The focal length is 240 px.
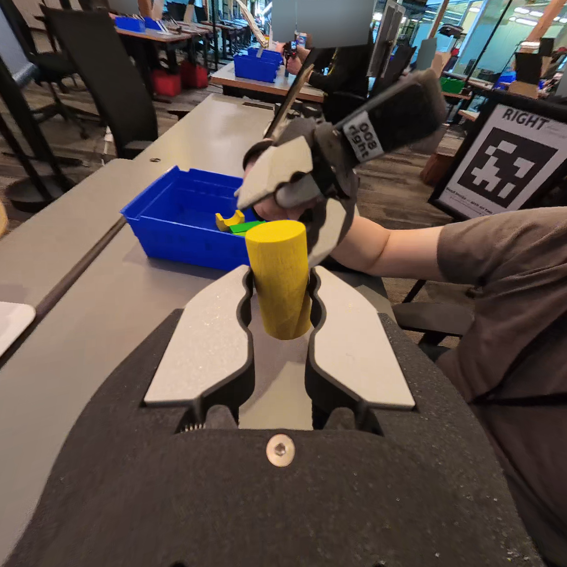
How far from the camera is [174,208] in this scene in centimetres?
55.3

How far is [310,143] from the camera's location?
201mm

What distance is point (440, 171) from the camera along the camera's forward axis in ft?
9.00

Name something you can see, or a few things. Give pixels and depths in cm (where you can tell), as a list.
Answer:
- blue bin [184,242]: 42.8 cm
- green block [245,228]
- yellow arch block [226,223]: 54.4 cm
- yellow cylinder block [279,276]: 11.2 cm
- grey table [91,306]: 37.9 cm
- framed marker sign [506,162]: 60.6 cm

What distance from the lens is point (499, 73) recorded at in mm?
4233

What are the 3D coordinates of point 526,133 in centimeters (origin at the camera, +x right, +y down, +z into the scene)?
(57.0, -35.2, 55.7)

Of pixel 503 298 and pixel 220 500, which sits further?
pixel 503 298

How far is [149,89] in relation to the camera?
3466mm

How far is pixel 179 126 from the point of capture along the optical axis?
3.552 feet

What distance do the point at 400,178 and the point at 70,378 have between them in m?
3.34

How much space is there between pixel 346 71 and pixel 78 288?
199.9 cm

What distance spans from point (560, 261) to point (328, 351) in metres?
0.42

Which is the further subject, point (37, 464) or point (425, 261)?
point (425, 261)

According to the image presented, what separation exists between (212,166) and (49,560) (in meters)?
0.96

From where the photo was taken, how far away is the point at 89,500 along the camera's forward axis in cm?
4.2

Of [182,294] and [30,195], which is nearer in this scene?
[182,294]

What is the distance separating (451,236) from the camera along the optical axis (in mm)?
397

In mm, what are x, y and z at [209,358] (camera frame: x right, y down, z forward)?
(-23, 23, 73)
